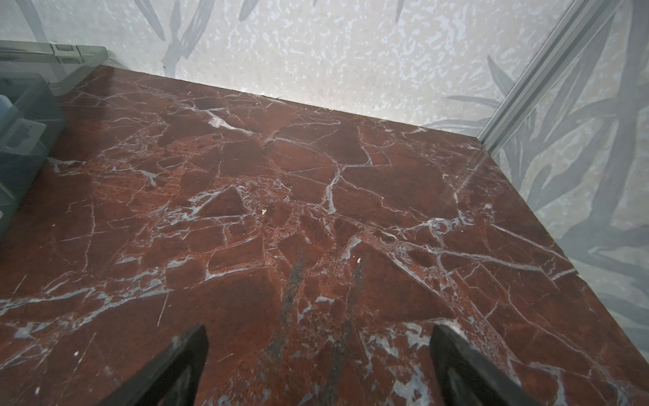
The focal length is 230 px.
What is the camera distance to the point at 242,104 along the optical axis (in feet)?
1.197

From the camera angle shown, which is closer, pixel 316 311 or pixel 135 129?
pixel 316 311

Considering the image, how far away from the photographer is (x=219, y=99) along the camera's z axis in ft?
1.193

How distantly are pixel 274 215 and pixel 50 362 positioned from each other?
0.168 m

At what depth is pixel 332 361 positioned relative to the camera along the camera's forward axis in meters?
0.156

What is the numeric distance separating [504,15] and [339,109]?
26.8 centimetres

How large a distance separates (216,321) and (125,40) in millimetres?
470

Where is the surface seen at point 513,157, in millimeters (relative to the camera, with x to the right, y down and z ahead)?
(349, -79, 403)

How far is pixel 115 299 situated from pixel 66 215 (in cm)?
9.6

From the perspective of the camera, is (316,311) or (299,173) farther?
(299,173)

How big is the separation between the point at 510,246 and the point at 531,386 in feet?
0.441

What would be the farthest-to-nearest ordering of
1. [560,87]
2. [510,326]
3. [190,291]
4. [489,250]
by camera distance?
[560,87] > [489,250] > [510,326] > [190,291]

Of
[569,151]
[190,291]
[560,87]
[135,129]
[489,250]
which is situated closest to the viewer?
[190,291]

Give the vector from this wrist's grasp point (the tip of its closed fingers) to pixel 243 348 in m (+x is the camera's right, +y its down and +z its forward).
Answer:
(-0.047, 0.039, 0.059)

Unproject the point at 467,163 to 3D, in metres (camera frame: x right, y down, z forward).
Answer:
(0.240, -0.061, 0.361)

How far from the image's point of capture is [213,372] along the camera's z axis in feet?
0.466

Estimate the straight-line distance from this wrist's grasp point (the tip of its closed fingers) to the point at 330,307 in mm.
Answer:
90

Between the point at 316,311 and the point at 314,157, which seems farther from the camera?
the point at 314,157

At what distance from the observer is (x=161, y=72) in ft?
1.345

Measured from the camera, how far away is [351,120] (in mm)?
390

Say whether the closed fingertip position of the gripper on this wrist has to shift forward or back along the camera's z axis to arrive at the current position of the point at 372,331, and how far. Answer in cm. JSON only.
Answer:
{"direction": "forward", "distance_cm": 7.9}

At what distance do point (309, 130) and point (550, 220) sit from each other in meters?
0.376

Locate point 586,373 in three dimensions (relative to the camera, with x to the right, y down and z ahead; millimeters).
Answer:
(213, 124, 179)

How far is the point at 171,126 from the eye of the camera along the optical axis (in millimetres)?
298

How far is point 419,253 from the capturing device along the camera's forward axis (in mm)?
230

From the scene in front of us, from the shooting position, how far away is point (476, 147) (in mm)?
401

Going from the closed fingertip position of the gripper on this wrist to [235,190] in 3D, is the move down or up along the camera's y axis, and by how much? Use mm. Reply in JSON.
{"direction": "up", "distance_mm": 64}
